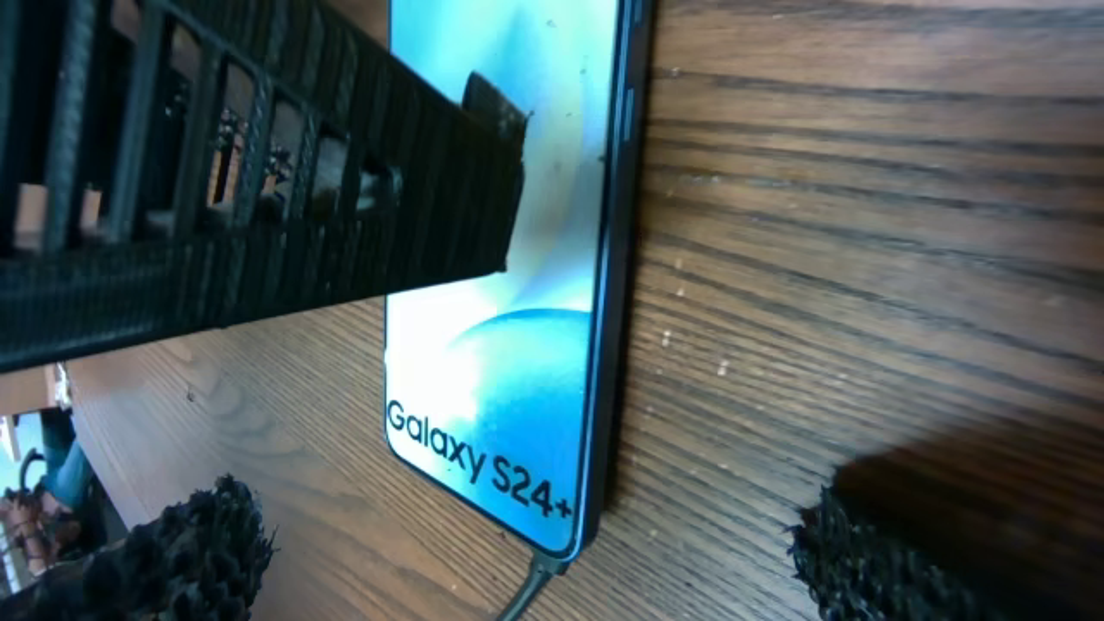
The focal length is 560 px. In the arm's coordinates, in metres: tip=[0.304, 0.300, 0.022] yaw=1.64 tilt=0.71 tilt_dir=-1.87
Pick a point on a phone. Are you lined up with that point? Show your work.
Phone: at (504, 338)
Where the gripper would land if it went straight down: (648, 445)
Error right in the image ≈ -0.033 m
Error up in the image ≈ 0.020 m
Image right, in the arm's axes = (cos(yaw), sin(yaw)) = (cos(1.64), sin(1.64)) = (-0.069, 0.998)
Image up, in the arm's axes = (-sin(yaw), cos(yaw)) = (-0.998, -0.069)
Move = error right × image right + error up × image up = -0.033 × (-0.069, 0.998) + 0.020 × (-0.998, -0.069) = (-0.018, -0.034) m
Target = tip + move = (0.304, 0.300) + (-0.018, -0.034) = (0.286, 0.266) m
Length of the move = √((-0.018)² + (-0.034)²) = 0.038 m
Lined up (within 0.02 m)? 0.038 ≥ 0.02, so no
